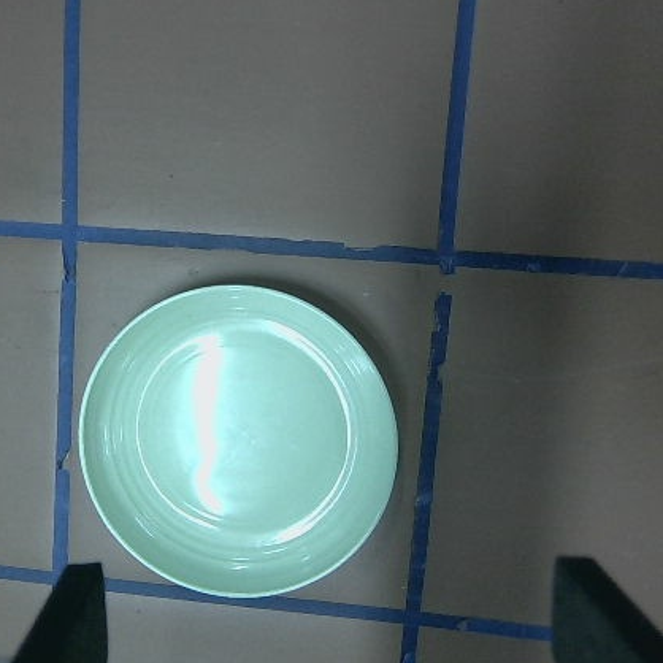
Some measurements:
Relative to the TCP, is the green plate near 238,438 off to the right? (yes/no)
no
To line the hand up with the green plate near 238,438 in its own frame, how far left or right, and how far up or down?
left 1.2in / down 2.3in
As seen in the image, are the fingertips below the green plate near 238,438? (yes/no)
yes
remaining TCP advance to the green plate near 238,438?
12.6in
